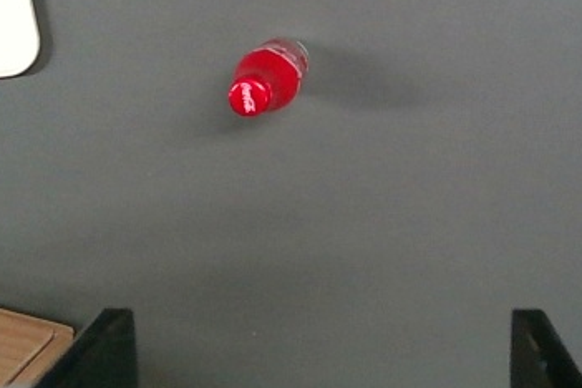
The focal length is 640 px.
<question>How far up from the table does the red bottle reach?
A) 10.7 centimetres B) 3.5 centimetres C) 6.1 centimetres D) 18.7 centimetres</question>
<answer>D</answer>
